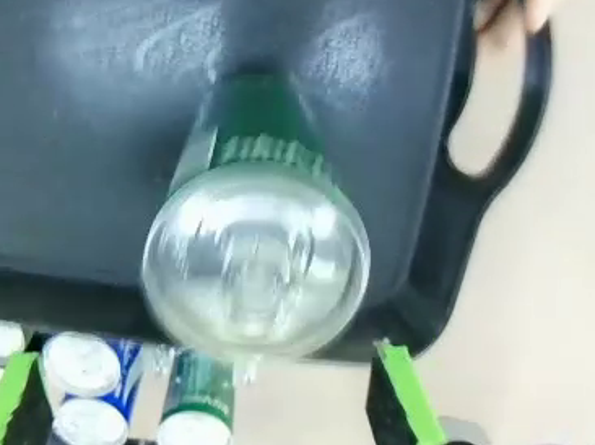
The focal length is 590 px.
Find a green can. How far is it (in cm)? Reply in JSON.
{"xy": [194, 437], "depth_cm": 37.7}
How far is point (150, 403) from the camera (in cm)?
54.8
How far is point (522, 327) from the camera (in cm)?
49.6
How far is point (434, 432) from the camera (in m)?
0.099
